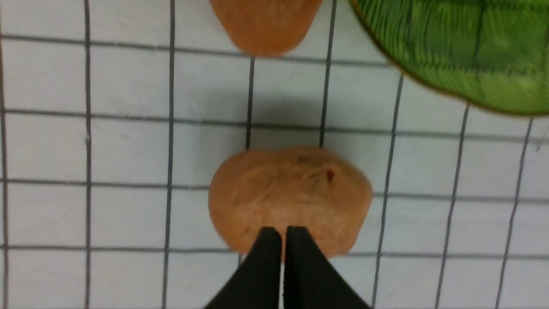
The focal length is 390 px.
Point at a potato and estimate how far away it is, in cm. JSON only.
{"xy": [294, 187], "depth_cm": 19.3}
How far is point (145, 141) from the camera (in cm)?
23.7
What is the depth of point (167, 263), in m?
0.250
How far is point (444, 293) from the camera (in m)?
0.281
